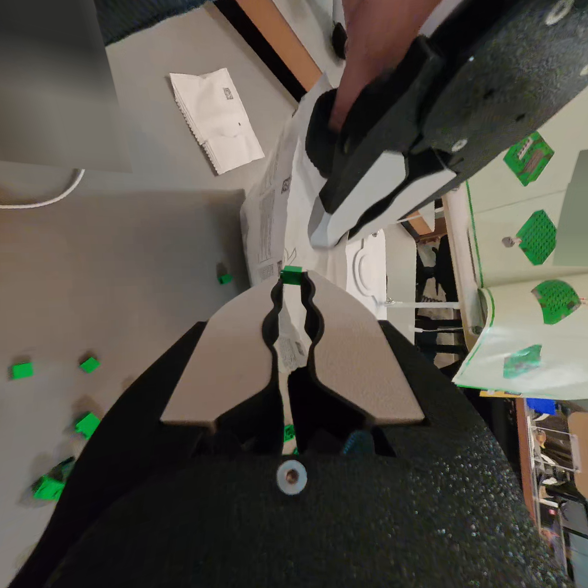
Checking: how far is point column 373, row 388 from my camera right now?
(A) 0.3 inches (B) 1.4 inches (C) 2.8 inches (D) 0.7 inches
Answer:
(C)
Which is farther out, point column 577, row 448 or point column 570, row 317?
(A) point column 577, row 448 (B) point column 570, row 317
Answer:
(A)
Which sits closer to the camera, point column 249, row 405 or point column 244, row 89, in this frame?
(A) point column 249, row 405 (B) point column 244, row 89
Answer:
(A)
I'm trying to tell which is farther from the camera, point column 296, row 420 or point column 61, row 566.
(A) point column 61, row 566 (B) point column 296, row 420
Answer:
(B)
